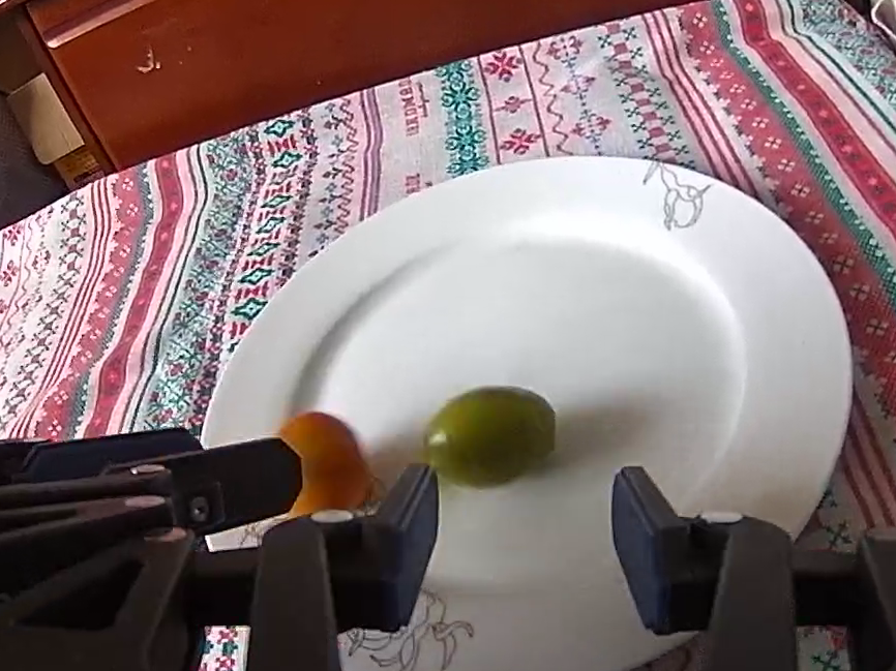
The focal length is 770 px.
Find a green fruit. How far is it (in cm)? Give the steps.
Position in the image: (490, 435)
Edges: (425, 437), (554, 437)
Span in the image = 554 - 425 = 129 px
Physical span: about 3.5 cm
Distance from the camera = focal length * physical span / span in the image = 770 * 3.5 / 129 = 20.9 cm
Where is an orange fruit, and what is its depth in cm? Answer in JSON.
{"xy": [335, 477], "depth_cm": 20.4}
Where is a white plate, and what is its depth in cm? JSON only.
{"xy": [675, 323], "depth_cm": 23.7}
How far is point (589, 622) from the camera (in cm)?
17.0
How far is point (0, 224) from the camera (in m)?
0.544
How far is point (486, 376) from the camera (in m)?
0.243
